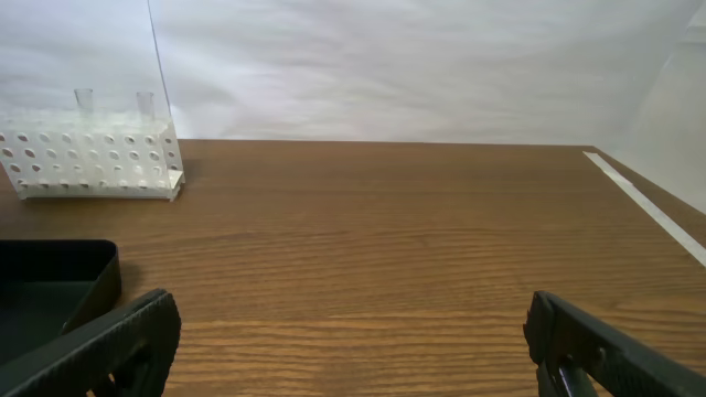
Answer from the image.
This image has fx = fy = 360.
**Give the 3D distance separating the white tube rack near (94, 164) and the spot at (429, 98).
A) 49.2 cm
B) 10.2 cm
C) 22.4 cm**
A)

**Could you check which is nearer to the camera, the white tube rack near (94, 164) or the spot at (534, 75)?
A) the spot at (534, 75)
B) the white tube rack near (94, 164)**
B)

**Any idea how far the spot at (430, 366) is from the spot at (28, 310)?
A) 15.1 cm
B) 3.1 cm
C) 6.9 cm
D) 33.1 cm**
D)

**Is the spot at (512, 311) set back farther from the camera than the spot at (675, 122)?
A) No
B) Yes**
A)

**what depth is the spot at (429, 98) at
A) 61.2 cm
B) 41.5 cm
C) 28.2 cm**
A)

**quick q: the spot at (410, 110) farther from cam than the spot at (430, 366)?
A) No
B) Yes**
B)

**What's the depth of the spot at (28, 310) in this frame?
A) 15.4 cm
B) 29.6 cm**
B)

